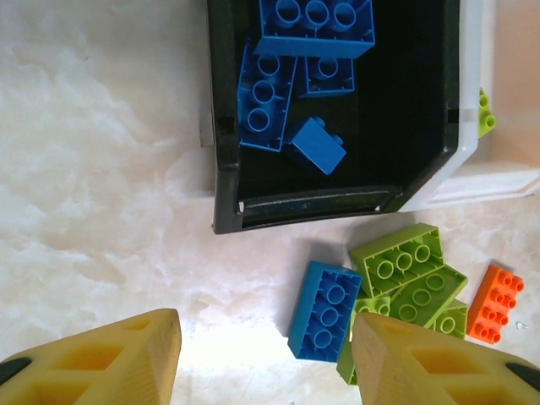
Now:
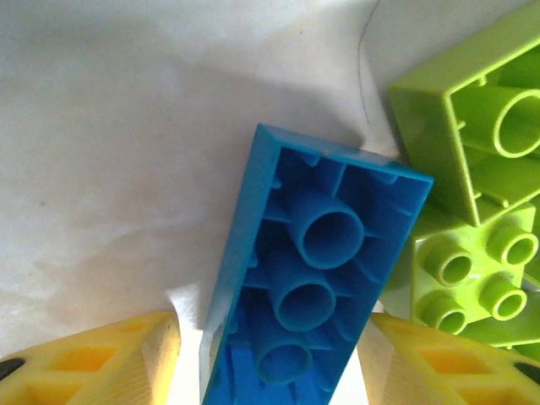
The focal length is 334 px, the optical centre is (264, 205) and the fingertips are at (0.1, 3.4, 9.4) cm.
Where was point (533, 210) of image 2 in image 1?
[389, 297]
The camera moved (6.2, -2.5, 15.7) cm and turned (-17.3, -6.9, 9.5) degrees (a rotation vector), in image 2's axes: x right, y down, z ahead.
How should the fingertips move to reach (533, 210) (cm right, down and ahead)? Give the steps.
In image 1: (389, 297)
Lens distortion: small
Corrected for the turn = (389, 297) rotated by (17.3, 6.9, -9.5) degrees = (439, 171)
Shift in x = 439 - 533 = -94 px
Pixels from centre = 439 - 264 = 175 px
Depth = (focal length * move right - pixels from centre * move ahead) / shift = (334 * 6.2 - 175 * 15.7) / (-94) = (2070.8 - 2747.5) / (-94) = -676.7 / (-94) = 7.2 cm
Right of the camera = (x - centre x) * depth / focal length = (533 - 264) * 7.2 / 334 = 5.8 cm
Down from the camera = (y - centre y) * depth / focal length = (210 - 205) * 7.2 / 334 = 0.1 cm
Offset = (right, down, depth) - fingertips = (5.8, 0.1, 7.2) - (0.1, 3.4, 9.4) = (5.7, -3.3, -2.2) cm
Between the fingers? no
